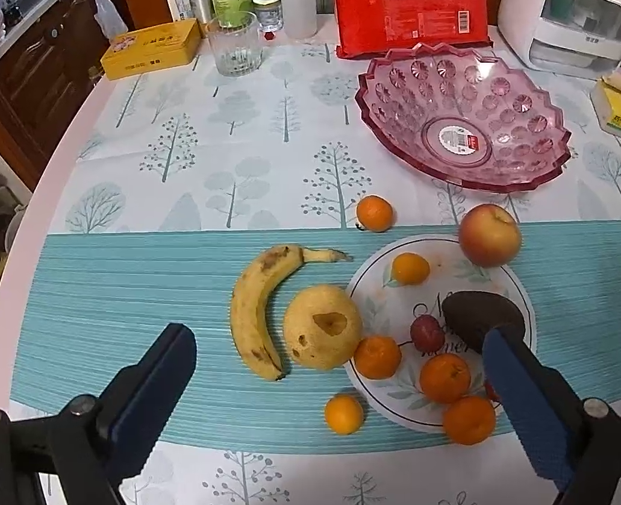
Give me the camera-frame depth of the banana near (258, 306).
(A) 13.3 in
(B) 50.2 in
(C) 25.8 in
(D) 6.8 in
A
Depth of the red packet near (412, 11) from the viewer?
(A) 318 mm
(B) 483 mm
B
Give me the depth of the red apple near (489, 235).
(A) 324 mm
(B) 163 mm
A
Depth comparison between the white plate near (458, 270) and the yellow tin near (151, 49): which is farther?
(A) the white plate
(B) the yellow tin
B
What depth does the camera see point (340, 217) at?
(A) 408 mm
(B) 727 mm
A
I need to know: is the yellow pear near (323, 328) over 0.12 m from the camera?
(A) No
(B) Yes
B
